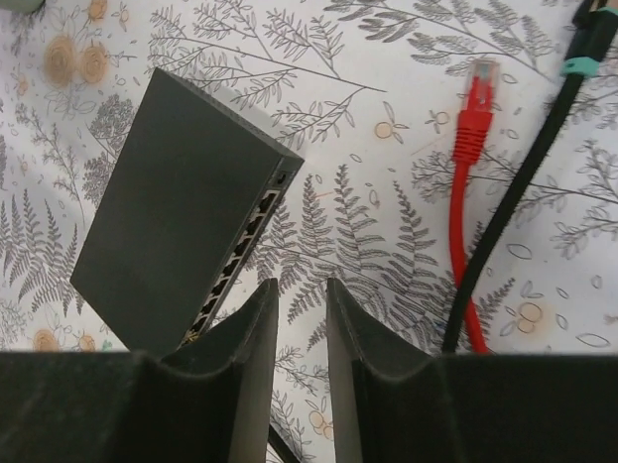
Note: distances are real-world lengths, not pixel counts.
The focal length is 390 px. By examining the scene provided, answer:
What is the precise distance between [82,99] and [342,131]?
0.212 metres

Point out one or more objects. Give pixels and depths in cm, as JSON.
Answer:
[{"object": "switch", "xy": [176, 218], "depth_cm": 22.0}]

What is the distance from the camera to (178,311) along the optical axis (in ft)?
0.732

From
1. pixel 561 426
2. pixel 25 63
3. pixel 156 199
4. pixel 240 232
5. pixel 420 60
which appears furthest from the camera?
pixel 25 63

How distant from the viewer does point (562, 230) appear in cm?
16.1

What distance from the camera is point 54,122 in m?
0.306

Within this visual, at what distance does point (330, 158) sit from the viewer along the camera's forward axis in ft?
0.672

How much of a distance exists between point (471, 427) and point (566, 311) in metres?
0.162

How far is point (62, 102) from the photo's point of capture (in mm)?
300

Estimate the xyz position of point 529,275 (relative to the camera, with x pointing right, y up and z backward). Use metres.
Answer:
(0.095, -0.019, -0.167)

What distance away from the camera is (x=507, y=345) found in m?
0.172

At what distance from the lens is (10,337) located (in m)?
0.350

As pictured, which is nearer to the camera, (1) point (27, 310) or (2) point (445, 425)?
(2) point (445, 425)

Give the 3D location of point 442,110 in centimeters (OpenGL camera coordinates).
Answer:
(6.1, 5.6, -18.0)

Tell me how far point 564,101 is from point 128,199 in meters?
0.228

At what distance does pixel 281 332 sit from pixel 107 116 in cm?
19.9

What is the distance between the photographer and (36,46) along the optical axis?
31.1 cm

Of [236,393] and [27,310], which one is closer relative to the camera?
[236,393]
